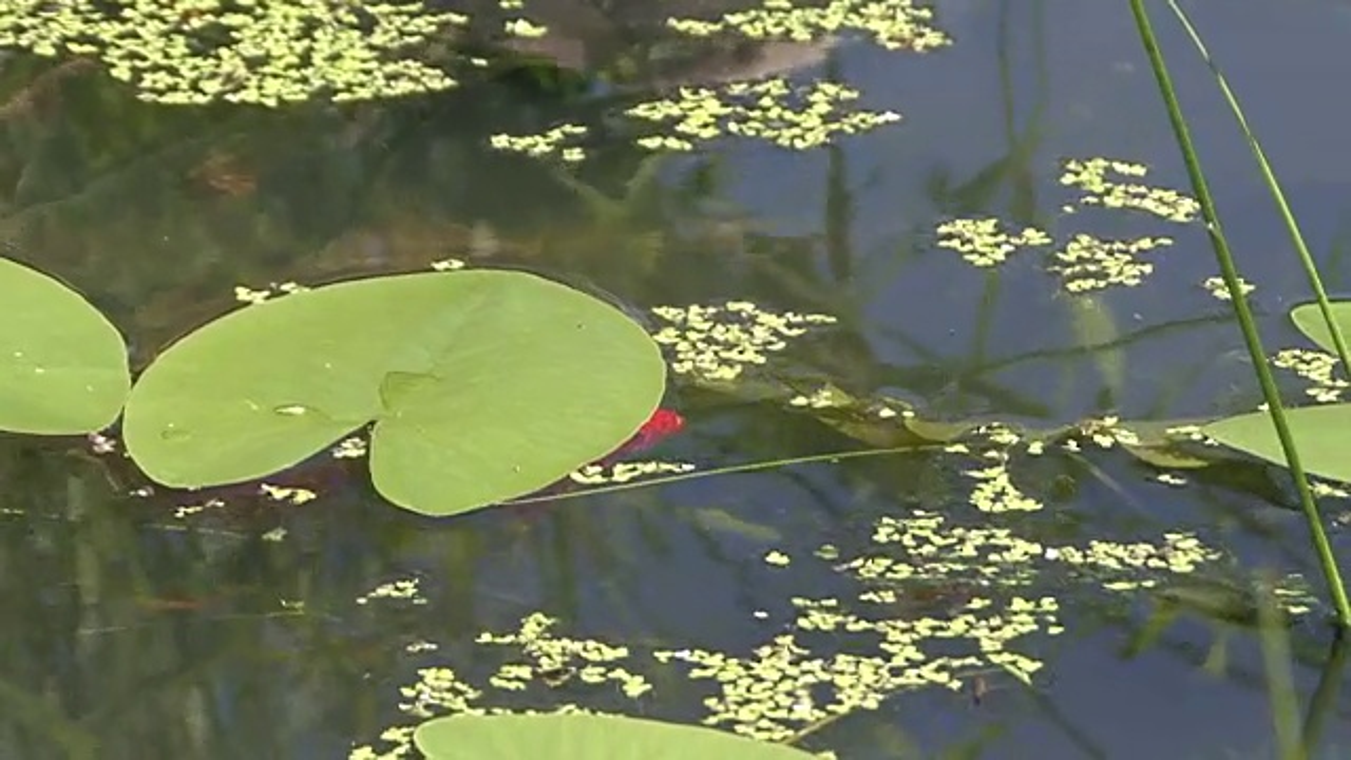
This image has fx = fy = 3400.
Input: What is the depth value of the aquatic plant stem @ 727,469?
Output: The camera is 107.1 cm from the aquatic plant stem @ 727,469.
